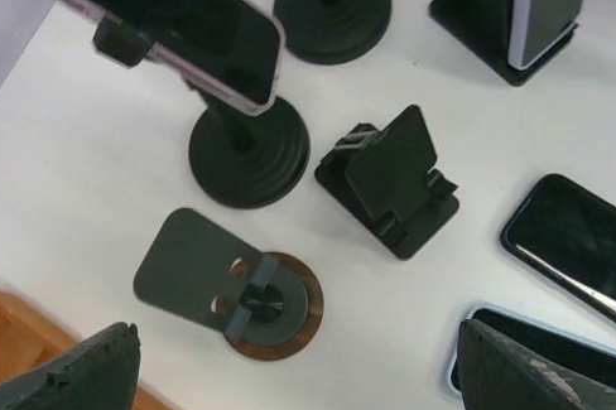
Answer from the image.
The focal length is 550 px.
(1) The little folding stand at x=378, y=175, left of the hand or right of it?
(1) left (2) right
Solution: (2)
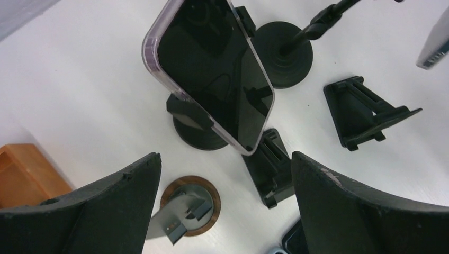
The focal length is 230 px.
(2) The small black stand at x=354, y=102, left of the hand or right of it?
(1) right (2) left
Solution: (1)
